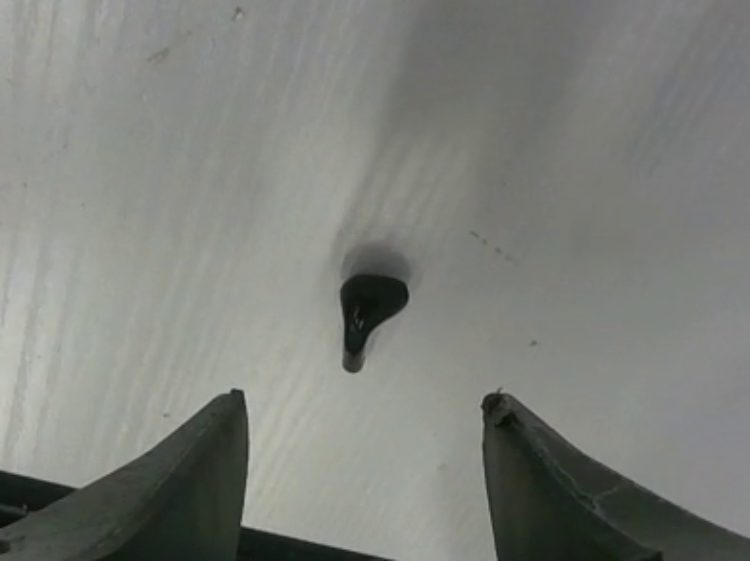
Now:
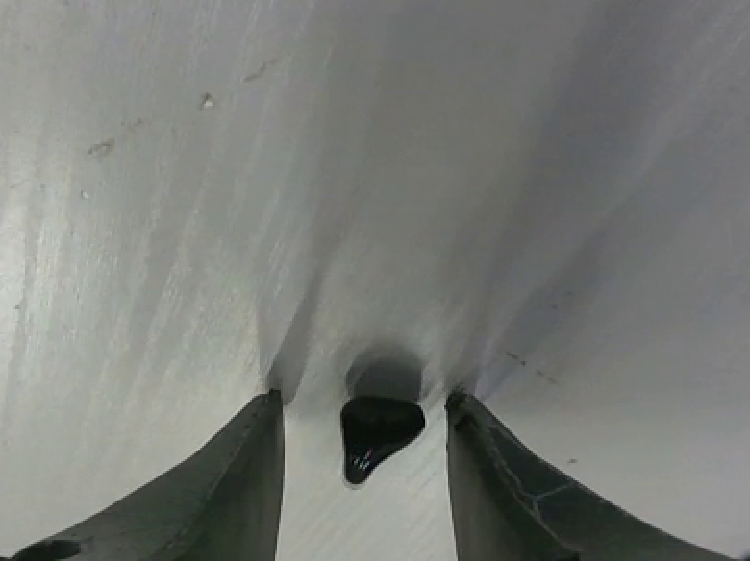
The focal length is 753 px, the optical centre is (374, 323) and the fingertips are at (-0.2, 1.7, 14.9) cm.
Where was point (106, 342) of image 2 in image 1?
[151, 237]
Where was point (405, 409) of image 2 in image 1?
[393, 285]
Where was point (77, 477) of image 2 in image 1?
[118, 381]
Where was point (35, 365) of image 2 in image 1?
[92, 262]
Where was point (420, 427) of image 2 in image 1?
[405, 299]
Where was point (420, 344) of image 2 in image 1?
[402, 227]
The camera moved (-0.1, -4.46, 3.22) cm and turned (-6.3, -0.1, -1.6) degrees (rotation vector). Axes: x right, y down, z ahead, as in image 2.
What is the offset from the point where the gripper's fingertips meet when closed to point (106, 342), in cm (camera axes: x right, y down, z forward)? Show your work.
Same point in image 1: (151, 237)
Lens distortion: small
Corrected for the turn = (151, 237) rotated by (6.3, 0.1, 1.6) degrees = (152, 145)
Parallax in y = 145 - 342 = -197 px
Pixels from centre = 145 - 323 = -178 px
Depth = (focal length * move down - pixels from centre * move ahead) / parallax = (753 * (-4.46) - (-178) * 3.22) / (-197) = (-3358.38 - (-573.16)) / (-197) = -2785.22 / (-197) = 14.1 cm
Right of the camera = (x - centre x) * depth / focal length = (106 - 374) * 14.1 / 753 = -5.0 cm
Down from the camera = (y - centre y) * depth / focal length = (342 - 323) * 14.1 / 753 = 0.4 cm
From the fingertips = (right, down, depth) - fingertips = (-5.0, 0.4, 14.1) - (-0.2, 1.7, 14.9) = (-4.8, -1.3, -0.8) cm
Between the fingers? maybe
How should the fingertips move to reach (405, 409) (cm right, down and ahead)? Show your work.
Same point in image 1: (393, 285)
Lens distortion: small
Corrected for the turn = (393, 285) rotated by (6.3, 0.1, 1.6) degrees = (397, 202)
Parallax in y = 202 - 409 = -207 px
Pixels from centre = 202 - 323 = -121 px
Depth = (focal length * move down - pixels from centre * move ahead) / parallax = (753 * (-4.46) - (-121) * 3.22) / (-207) = (-3358.38 - (-389.62)) / (-207) = -2968.76 / (-207) = 14.3 cm
Right of the camera = (x - centre x) * depth / focal length = (405 - 374) * 14.3 / 753 = 0.6 cm
Down from the camera = (y - centre y) * depth / focal length = (409 - 323) * 14.3 / 753 = 1.6 cm
From the fingertips = (right, down, depth) - fingertips = (0.6, 1.6, 14.3) - (-0.2, 1.7, 14.9) = (0.8, -0.1, -0.6) cm
Between the fingers? yes
